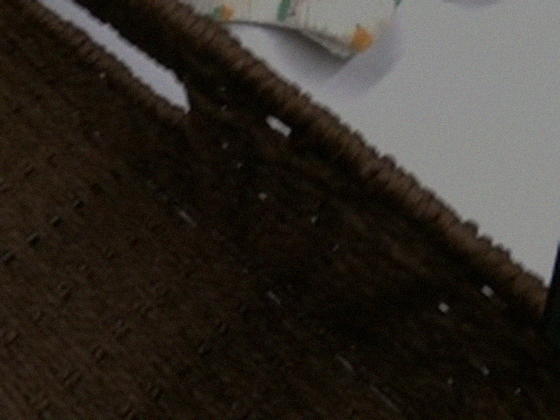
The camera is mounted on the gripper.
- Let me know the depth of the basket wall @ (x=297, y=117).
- Roughly 11.8 cm.
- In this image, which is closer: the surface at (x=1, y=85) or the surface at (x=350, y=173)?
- The surface at (x=350, y=173).
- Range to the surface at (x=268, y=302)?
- Roughly 21.9 cm.
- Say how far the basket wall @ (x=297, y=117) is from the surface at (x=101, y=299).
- Roughly 12.8 cm.
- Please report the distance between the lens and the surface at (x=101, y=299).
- Roughly 21.1 cm.
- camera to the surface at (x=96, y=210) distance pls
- Roughly 22.3 cm.
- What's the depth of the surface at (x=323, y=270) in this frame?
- Roughly 17.2 cm.
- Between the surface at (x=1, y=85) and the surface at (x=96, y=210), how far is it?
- Roughly 7.4 cm.
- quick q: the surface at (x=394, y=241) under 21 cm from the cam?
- Yes.
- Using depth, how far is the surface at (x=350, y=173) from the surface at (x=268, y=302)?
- Roughly 11.1 cm.
